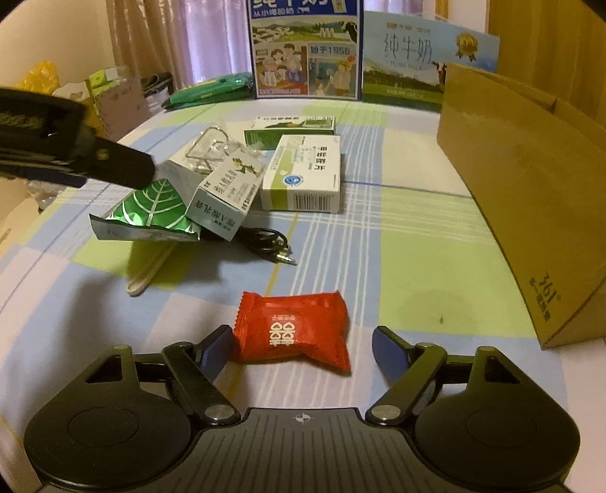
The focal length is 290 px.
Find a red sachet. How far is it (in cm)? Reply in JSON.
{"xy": [310, 324], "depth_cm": 15.0}
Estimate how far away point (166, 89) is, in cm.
120.9
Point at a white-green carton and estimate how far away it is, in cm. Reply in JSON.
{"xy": [302, 178], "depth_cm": 25.1}
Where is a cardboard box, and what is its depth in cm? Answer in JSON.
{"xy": [529, 156], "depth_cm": 15.4}
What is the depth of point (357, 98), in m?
0.498
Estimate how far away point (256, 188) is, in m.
0.226
